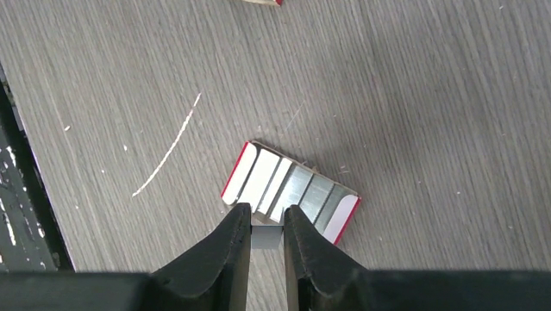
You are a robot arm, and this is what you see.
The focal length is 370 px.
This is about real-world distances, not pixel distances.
Length of the straight line joining the spot at pixel (255, 95) and the spot at pixel (249, 148)? Reply in plain English.
The distance of the spot at pixel (255, 95) from the spot at pixel (249, 148) is about 3.2 cm.
Check whether the distance from the camera to the spot at pixel (398, 209) is below 9.5 cm.
No.
How far off is the spot at pixel (398, 209) from the spot at pixel (363, 93)? Reply in plain English.
Between the spot at pixel (363, 93) and the spot at pixel (398, 209), the distance is 6.8 cm.
Does the spot at pixel (203, 233) or the spot at pixel (393, 15) sit farther from the camera? Reply in plain English.
Comparing the spot at pixel (393, 15) and the spot at pixel (203, 233), the more distant object is the spot at pixel (203, 233).
